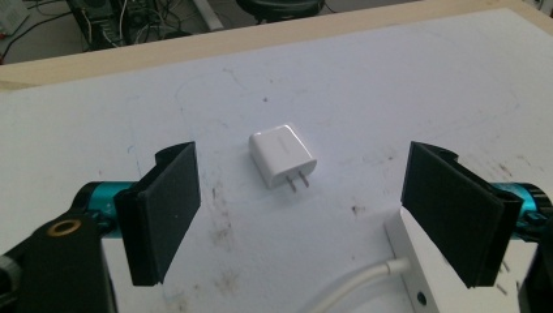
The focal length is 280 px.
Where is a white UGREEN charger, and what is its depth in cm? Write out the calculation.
Location: (284, 159)
Opposite edges: (259, 171), (305, 147)
Apparent size = √((305 − 259)² + (171 − 147)²) = 52 px
Actual size ≈ 4.7 cm
Distance = focal length × actual size / apparent size = 280 × 4.7 / 52 = 25.3 cm
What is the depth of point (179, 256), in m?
0.219
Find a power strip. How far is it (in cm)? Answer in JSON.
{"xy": [440, 295], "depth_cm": 19.1}
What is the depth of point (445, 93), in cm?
36.1
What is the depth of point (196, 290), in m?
0.206
